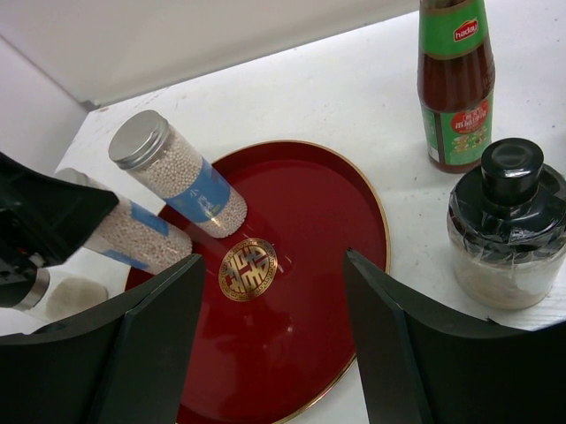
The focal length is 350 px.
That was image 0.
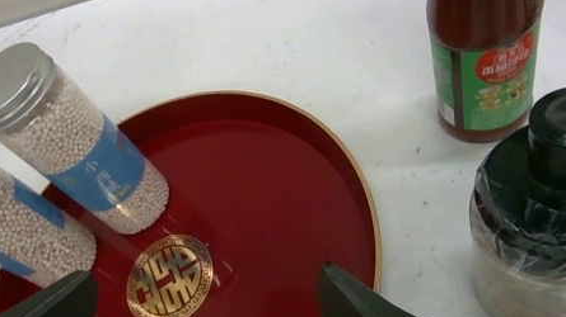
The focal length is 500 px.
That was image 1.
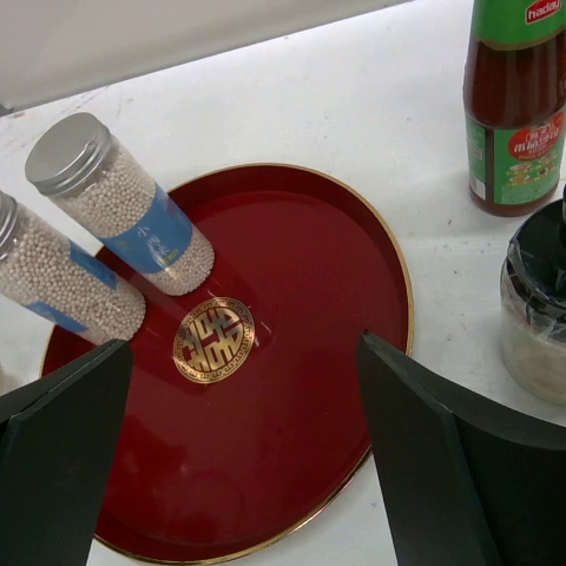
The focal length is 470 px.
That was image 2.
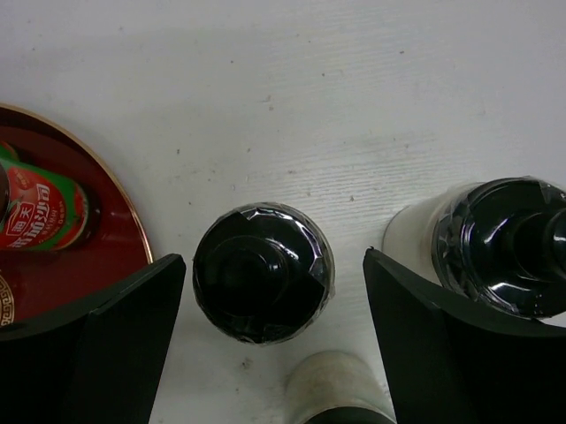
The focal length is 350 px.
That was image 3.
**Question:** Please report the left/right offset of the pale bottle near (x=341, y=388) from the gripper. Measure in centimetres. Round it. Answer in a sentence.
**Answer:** The sideways correction needed to align the end effector with the pale bottle near (x=341, y=388) is 3 cm to the right.

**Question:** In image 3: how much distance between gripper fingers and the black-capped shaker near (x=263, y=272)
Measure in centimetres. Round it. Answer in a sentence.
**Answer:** Measured at the fingertips, my distance to the black-capped shaker near (x=263, y=272) is 4 cm.

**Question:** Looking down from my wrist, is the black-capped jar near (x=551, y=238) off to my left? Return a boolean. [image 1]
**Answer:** false

